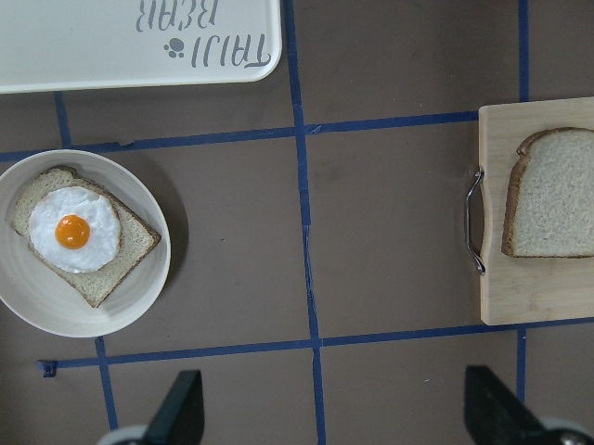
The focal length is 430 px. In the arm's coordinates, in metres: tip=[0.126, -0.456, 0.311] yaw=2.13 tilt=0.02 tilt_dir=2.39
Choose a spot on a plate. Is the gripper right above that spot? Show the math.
Plate: at (35, 294)
Where the gripper would land: (306, 244)
Error right in the image ~ -0.297 m
Error up in the image ~ -0.048 m
Image right, in the arm's axes = (cos(yaw), sin(yaw)) = (cos(2.13), sin(2.13)) = (-0.531, 0.848)
Image up, in the arm's axes = (-sin(yaw), cos(yaw)) = (-0.848, -0.531)
Move = error right * image right + error up * image up = -0.297 * (-0.531, 0.848) + (-0.048) * (-0.848, -0.531) = (0.198, -0.226) m
New position = tip + move = (0.126, -0.456) + (0.198, -0.226) = (0.324, -0.682) m
Distance to move = sqrt(0.198**2 + (-0.226)**2) = 0.300 m
Lined up (within 0.02 m)? 0.300 >= 0.02, so no
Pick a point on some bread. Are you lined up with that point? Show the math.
Bread: at (139, 240)
Where the gripper would land: (306, 244)
Error right in the image ~ -0.175 m
Error up in the image ~ 0.011 m
Image right, in the arm's axes = (cos(yaw), sin(yaw)) = (cos(2.13), sin(2.13)) = (-0.531, 0.848)
Image up, in the arm's axes = (-sin(yaw), cos(yaw)) = (-0.848, -0.531)
Move = error right * image right + error up * image up = -0.175 * (-0.531, 0.848) + 0.011 * (-0.848, -0.531) = (0.084, -0.154) m
New position = tip + move = (0.126, -0.456) + (0.084, -0.154) = (0.210, -0.610) m
Distance to move = sqrt(0.084**2 + (-0.154)**2) = 0.175 m
Lined up (within 0.02 m)? 0.175 >= 0.02, so no
